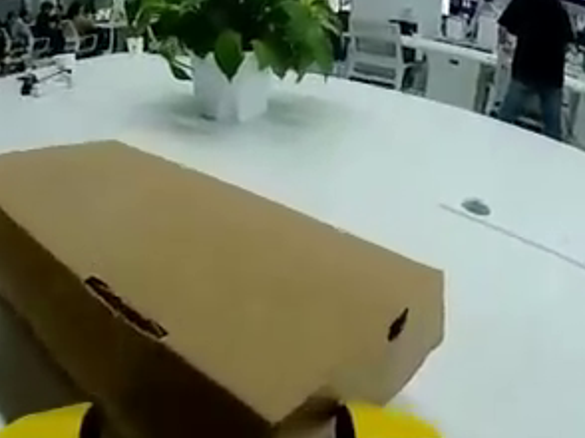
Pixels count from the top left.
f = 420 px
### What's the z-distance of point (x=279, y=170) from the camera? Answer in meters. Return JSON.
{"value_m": 0.55}

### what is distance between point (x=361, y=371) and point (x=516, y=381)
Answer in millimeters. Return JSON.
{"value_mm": 212}

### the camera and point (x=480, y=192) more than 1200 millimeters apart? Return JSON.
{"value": false}

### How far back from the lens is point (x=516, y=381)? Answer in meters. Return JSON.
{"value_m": 0.26}

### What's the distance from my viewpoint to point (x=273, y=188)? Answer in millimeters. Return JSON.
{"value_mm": 502}

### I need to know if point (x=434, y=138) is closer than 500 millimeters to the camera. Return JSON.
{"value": false}

